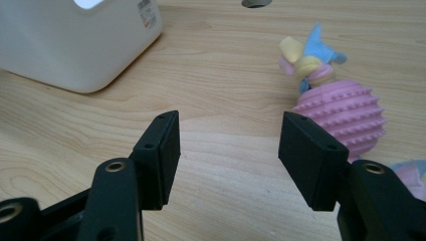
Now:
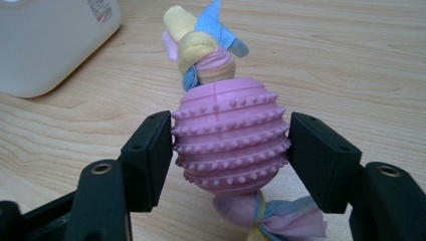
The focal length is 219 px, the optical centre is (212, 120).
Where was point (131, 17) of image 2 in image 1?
[169, 26]
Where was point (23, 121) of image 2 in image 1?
[82, 112]
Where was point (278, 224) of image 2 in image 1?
hidden
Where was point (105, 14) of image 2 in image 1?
[151, 22]
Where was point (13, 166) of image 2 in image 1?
[78, 148]
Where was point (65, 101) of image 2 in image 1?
[117, 96]
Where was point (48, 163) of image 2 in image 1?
[107, 145]
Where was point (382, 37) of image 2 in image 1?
[409, 34]
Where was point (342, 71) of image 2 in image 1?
[371, 65]
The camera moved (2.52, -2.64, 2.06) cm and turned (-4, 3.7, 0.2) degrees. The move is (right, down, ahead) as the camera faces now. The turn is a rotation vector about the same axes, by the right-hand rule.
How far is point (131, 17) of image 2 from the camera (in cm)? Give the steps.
Match in image 1: (169, 26)
Lens distortion: small
With the camera's turn undone = (169, 26) rotated by (4, -3.7, -0.2) degrees = (152, 6)
Disparity in x = 152 - 131 = 21 px
Pixels from centre = 152 - 212 = -60 px
Depth = (focal length × move right - pixels from centre × move ahead) / disparity = (219 × 2.52 - (-60) × 2.06) / 21 = (551.88 - (-123.6)) / 21 = 675.48 / 21 = 32.2 cm
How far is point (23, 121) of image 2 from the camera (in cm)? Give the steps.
Match in image 1: (82, 112)
Lens distortion: small
With the camera's turn undone = (82, 112) rotated by (4, -3.7, -0.2) degrees = (61, 96)
Disparity in x = 61 - 23 = 38 px
Pixels from centre = 61 - 212 = -151 px
Depth = (focal length × move right - pixels from centre × move ahead) / disparity = (219 × 2.52 - (-151) × 2.06) / 38 = (551.88 - (-311.06)) / 38 = 862.94 / 38 = 22.7 cm
